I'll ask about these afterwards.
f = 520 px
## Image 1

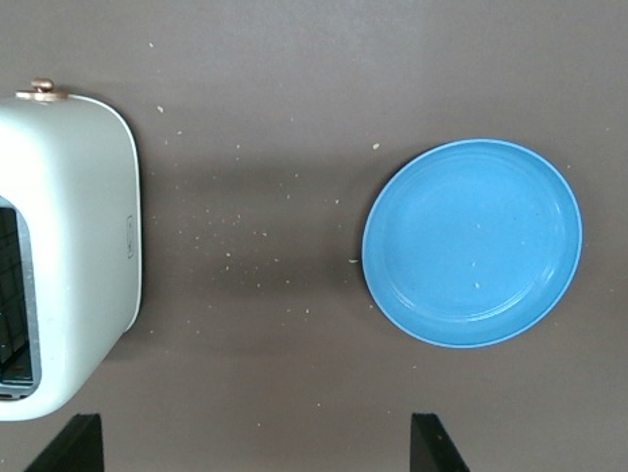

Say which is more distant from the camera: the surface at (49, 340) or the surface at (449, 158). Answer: surface at (449, 158)
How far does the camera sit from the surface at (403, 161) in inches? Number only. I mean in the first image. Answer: 18.9
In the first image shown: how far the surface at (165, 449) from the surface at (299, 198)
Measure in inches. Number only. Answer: 12.4
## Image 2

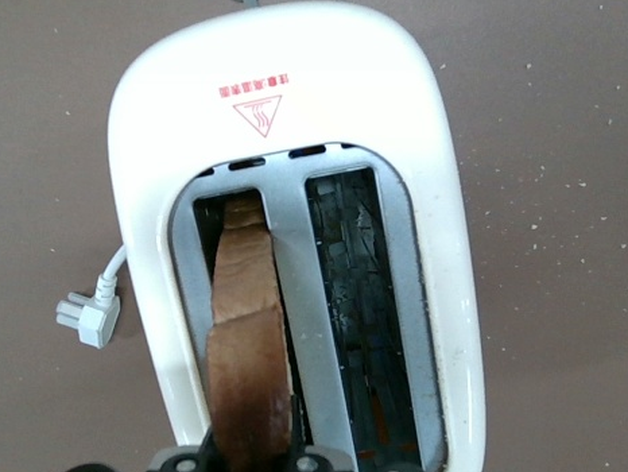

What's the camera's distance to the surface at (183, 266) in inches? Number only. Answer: 7.6
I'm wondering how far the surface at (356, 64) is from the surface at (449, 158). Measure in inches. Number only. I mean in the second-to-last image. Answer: 4.6
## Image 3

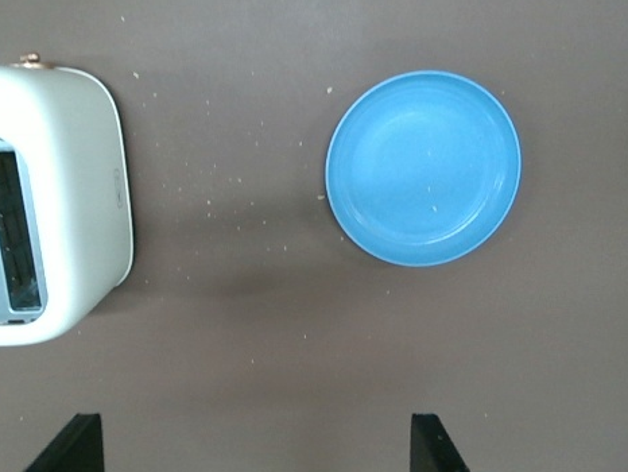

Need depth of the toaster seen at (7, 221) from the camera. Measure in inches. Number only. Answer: 16.2
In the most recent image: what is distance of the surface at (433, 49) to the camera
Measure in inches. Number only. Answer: 20.7
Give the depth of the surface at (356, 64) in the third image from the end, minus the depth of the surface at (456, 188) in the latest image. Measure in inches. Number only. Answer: -4.0
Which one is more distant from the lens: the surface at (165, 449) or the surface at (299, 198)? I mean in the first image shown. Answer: surface at (165, 449)
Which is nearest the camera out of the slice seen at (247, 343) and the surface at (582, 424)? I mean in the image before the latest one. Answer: slice seen at (247, 343)
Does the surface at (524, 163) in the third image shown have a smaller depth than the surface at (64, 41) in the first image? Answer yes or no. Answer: no
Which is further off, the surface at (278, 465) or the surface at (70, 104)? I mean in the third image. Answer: surface at (278, 465)
